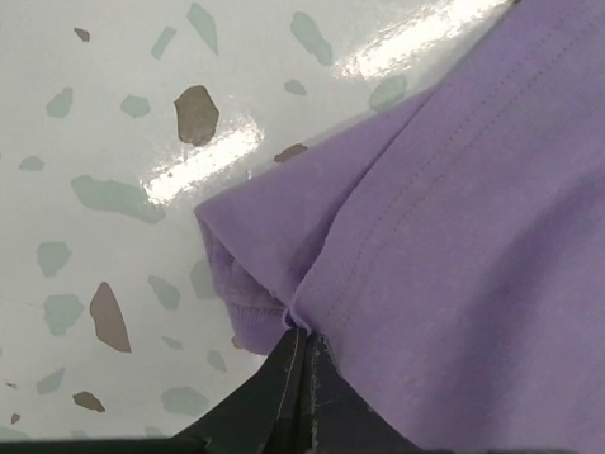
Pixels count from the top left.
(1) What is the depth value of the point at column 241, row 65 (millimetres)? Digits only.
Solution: 159
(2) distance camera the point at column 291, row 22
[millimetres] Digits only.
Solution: 155
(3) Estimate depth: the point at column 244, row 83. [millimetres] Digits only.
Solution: 160
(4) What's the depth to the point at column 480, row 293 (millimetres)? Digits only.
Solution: 168
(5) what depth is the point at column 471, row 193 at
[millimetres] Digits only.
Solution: 159
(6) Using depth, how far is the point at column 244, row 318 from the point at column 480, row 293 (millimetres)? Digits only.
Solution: 83
